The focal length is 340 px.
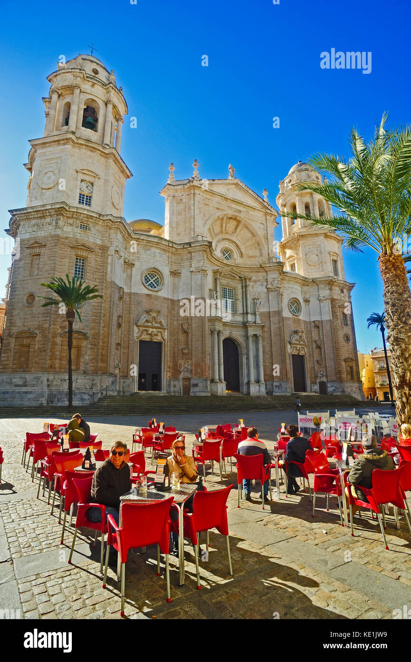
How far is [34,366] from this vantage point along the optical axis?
78.1 ft

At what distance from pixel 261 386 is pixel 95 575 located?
105 ft

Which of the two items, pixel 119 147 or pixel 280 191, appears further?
pixel 280 191

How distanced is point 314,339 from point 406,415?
31581mm

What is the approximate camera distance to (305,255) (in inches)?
1692

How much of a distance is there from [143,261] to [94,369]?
11517 mm

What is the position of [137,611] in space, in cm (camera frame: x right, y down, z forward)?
(-62, 254, 306)

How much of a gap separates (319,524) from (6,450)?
9.29 m

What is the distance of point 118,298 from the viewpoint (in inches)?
1091

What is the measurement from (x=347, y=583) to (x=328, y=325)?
39.0 m

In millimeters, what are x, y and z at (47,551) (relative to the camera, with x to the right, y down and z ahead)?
(-1991, 2769, 4258)

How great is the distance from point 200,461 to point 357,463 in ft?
14.1

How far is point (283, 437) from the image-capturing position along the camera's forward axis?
29.7 ft

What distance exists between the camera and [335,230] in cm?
1255

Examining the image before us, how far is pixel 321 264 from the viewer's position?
42.5 metres

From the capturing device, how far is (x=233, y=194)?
1544 inches

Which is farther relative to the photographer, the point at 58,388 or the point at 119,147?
the point at 119,147

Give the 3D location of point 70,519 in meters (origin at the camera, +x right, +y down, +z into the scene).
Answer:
(-2.06, 2.87, 5.16)

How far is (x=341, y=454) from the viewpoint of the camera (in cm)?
703

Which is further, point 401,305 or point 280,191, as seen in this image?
point 280,191

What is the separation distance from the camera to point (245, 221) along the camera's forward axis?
39594 millimetres

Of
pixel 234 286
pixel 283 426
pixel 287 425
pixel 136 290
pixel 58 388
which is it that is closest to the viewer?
pixel 283 426

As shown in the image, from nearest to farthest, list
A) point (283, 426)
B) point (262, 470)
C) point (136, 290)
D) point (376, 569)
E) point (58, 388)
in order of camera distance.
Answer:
point (376, 569) → point (262, 470) → point (283, 426) → point (58, 388) → point (136, 290)
